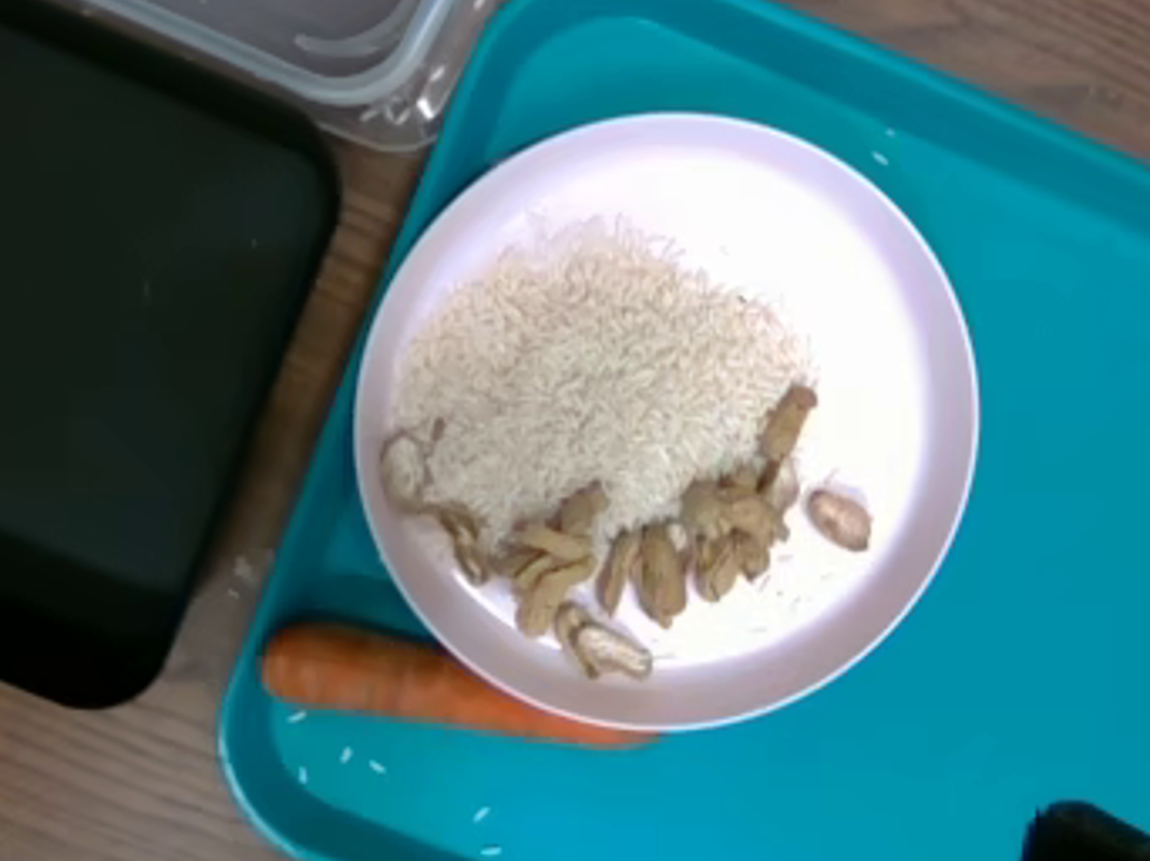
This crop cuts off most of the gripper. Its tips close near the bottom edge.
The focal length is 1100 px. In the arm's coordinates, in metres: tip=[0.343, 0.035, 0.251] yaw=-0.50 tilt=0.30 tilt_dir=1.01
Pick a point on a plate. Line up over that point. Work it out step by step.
Plate: at (761, 213)
Spot straight below the gripper: (485, 447)
Error right in the picture ≈ 0.083 m
Error up in the picture ≈ 0.071 m
Picture right, in the arm's axes = (cos(yaw), sin(yaw)) = (cos(-0.50), sin(-0.50)) = (0.878, -0.479)
Picture up, in the arm's axes = (-sin(yaw), cos(yaw)) = (0.479, 0.878)
Move = error right * picture right + error up * picture up = 0.083 * (0.878, -0.479) + 0.071 * (0.479, 0.878) = (0.107, 0.023) m
Target = tip + move = (0.343, 0.035) + (0.107, 0.023) = (0.450, 0.058) m
Distance to move = sqrt(0.107^2 + 0.023^2) = 0.109 m
Already lined up (within 0.02 m)? 0.109 >= 0.02, so no
